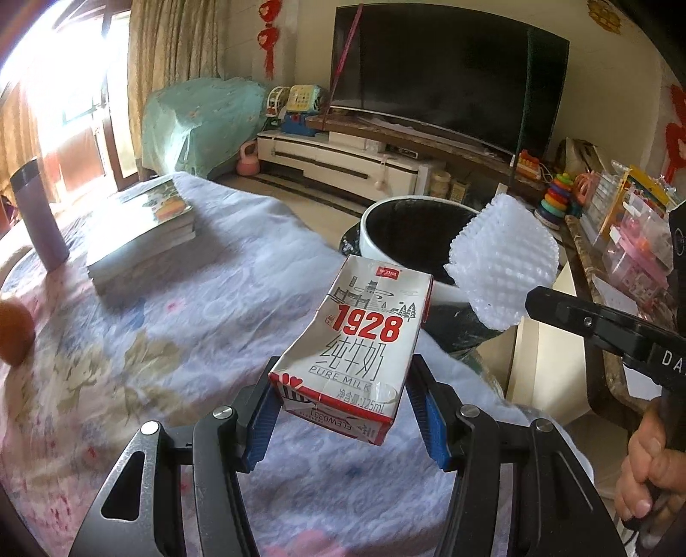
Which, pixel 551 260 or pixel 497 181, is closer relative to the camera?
pixel 551 260

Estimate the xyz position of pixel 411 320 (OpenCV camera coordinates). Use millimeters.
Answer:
(27, 10, 106)

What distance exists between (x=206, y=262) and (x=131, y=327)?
0.11 meters

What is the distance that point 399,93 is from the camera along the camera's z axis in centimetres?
105.3

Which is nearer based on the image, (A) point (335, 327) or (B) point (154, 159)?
(A) point (335, 327)

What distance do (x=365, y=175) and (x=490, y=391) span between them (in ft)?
4.11

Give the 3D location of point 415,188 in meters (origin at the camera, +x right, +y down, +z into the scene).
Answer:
(0.321, -0.491, 1.136)

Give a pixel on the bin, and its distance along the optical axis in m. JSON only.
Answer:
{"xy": [407, 223], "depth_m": 0.370}

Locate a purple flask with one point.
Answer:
[41,219]

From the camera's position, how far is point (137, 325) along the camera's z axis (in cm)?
19.5

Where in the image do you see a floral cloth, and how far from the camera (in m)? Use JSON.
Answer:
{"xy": [150, 334], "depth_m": 0.190}

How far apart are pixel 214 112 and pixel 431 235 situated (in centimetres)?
174.6

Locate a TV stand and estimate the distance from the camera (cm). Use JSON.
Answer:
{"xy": [352, 159], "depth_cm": 122.6}

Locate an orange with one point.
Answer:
(15, 334)

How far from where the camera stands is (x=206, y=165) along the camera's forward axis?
4.643ft

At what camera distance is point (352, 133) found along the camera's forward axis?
116.1 centimetres

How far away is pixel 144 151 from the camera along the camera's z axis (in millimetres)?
1523

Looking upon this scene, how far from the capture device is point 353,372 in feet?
0.30

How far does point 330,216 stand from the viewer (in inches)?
51.90

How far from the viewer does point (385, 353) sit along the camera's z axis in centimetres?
9.6

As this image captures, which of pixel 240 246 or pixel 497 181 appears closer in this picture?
pixel 240 246

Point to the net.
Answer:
(502, 262)

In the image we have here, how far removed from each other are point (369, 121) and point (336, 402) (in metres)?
1.48
